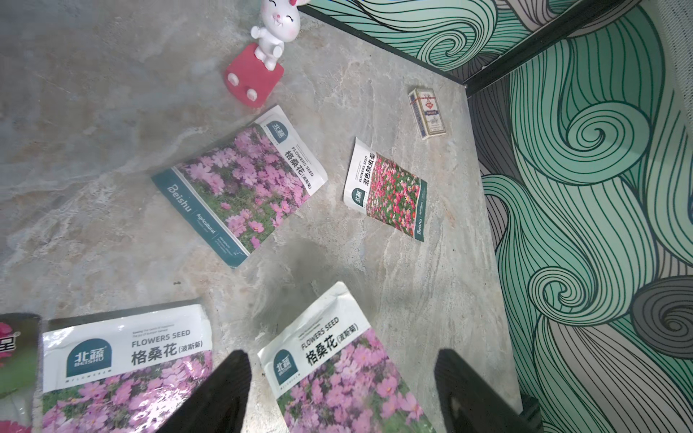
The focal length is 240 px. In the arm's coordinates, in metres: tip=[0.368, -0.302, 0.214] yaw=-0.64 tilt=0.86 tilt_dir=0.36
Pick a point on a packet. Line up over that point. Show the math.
Packet: at (338, 385)
Where the gripper would land: (243, 310)
Offset right in the image ≈ 0.062 m
Offset up in the image ≈ -0.053 m
Image right, in the arm's axes = (cos(yaw), sin(yaw)) = (cos(-0.64), sin(-0.64)) = (0.802, -0.597)
Image up, in the arm's axes = (-sin(yaw), cos(yaw)) = (0.597, 0.802)
Move = offset right × image right + offset up × image up = 0.062 × (0.802, -0.597) + (-0.053) × (0.597, 0.802) = (0.018, -0.080) m
Goal = tip + move = (0.368, -0.302) + (0.018, -0.080) = (0.386, -0.382) m
Distance to move = √(0.018² + (-0.080)²) = 0.082 m
Lined up before moving (within 0.02 m)? 0.082 ≥ 0.02, so no
